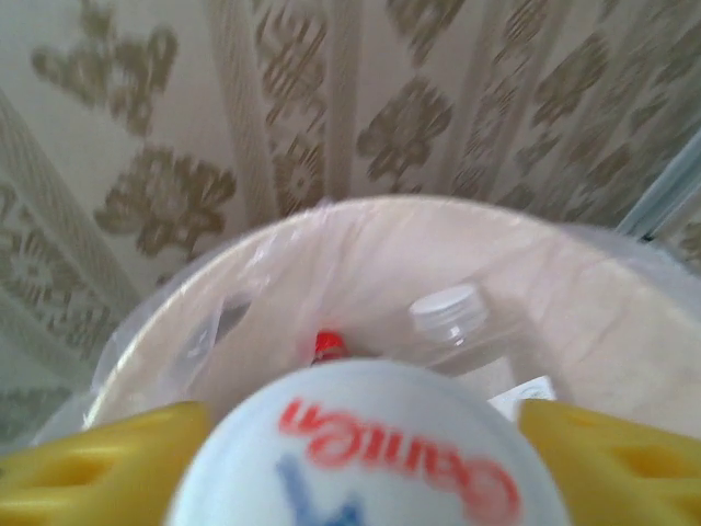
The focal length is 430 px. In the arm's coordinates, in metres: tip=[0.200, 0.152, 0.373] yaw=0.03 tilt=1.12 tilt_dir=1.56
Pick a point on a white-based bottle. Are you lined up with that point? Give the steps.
White-based bottle: pixel (367, 471)
Going straight down, the gripper lands at: (362, 419)
Gap right in the image: about -0.003 m
Gap up in the image: about -0.018 m
Image right, in the arm's axes = (cos(yaw), sin(yaw)) = (cos(0.03), sin(0.03)) = (1.000, 0.030)
Image up, in the arm's axes = (-sin(yaw), cos(yaw)) = (-0.030, 1.000)
Move = gap right * image right + gap up * image up = -0.003 * (1.000, 0.030) + (-0.018) * (-0.030, 1.000) = (-0.002, -0.018) m
Target = tip + move = (0.200, 0.152) + (-0.002, -0.018) = (0.198, 0.134) m
Length of the move = sqrt((-0.002)^2 + (-0.018)^2) = 0.018 m
Lined up (within 0.02 m)? 0.018 < 0.02, so yes
